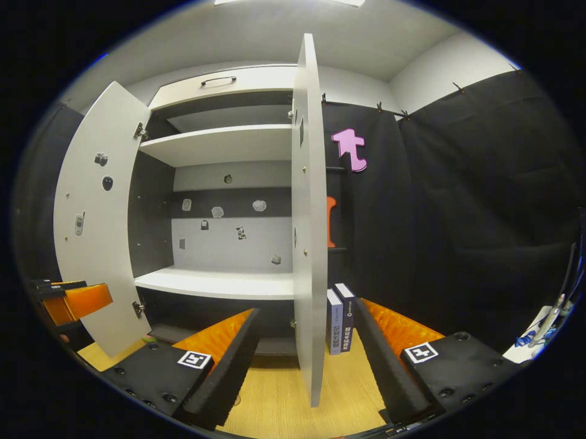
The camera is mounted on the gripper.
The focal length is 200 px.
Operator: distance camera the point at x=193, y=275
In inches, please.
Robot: ~21.3 in.
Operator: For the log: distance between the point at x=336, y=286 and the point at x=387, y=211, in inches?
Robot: ~20.8 in.
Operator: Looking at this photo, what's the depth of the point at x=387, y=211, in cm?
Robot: ~91.5 cm.
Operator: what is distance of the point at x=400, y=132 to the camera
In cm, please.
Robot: ~96.8 cm.
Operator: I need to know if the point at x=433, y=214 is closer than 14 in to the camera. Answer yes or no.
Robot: No.
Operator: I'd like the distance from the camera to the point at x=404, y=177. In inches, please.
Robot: ~36.7 in.
